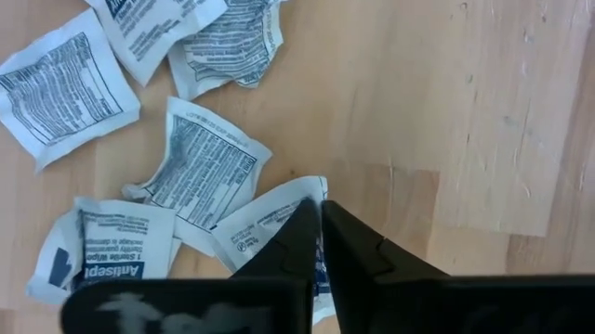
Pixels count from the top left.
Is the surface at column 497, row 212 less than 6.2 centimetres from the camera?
No
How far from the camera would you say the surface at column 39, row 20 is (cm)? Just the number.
11.3
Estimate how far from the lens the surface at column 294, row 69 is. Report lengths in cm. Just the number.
11.2
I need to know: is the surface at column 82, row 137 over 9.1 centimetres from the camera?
Yes
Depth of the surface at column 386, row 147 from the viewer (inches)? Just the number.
4.5
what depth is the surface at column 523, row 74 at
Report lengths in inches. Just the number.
4.3
